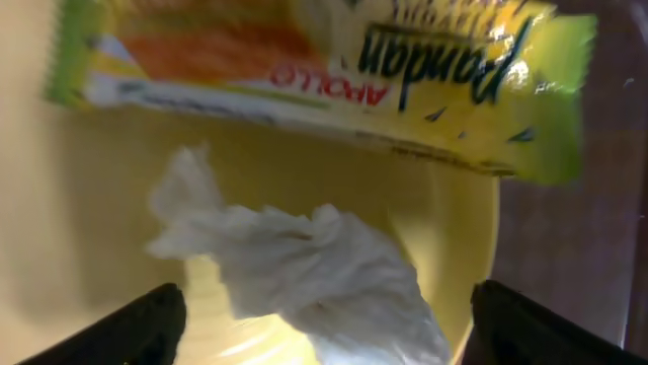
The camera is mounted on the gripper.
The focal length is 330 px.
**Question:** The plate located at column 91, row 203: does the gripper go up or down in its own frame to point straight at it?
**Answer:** It's up in the gripper's frame.

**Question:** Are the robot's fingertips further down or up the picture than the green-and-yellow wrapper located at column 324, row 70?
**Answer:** The robot's fingertips are further down in the picture.

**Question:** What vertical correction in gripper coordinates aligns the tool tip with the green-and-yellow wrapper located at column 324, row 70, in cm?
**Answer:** Shift 6.0 cm up.

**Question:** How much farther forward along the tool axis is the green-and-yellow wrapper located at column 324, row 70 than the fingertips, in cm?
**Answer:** Approximately 2.2 cm.

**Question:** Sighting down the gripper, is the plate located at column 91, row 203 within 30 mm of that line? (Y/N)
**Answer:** N

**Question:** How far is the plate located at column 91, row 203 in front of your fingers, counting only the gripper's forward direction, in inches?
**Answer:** Looks like 0.4 in.

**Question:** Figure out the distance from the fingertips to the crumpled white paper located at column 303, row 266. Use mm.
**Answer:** Approximately 18 mm.

